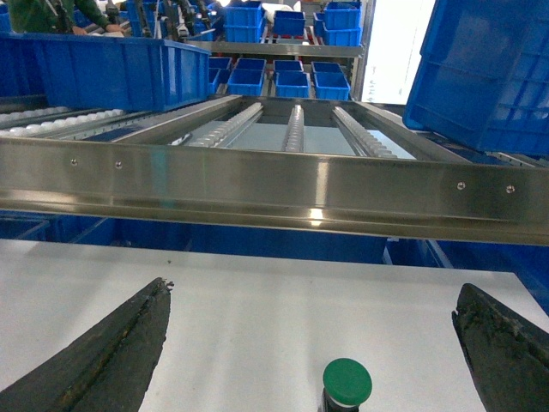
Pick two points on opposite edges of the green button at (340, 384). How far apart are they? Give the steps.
Actual size: about 3.8 cm
Endpoints: (322, 384), (371, 384)
Size in pixels = 371 - 322 = 49 px
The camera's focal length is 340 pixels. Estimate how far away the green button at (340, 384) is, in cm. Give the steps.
Depth = focal length * actual size / size in pixels = 340 * 3.8 / 49 = 26.4 cm
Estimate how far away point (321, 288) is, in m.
0.46
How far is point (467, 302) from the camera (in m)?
0.10
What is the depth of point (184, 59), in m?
0.99
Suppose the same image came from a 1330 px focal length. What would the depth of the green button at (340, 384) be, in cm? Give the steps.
Depth = focal length * actual size / size in pixels = 1330 * 3.8 / 49 = 103.1 cm
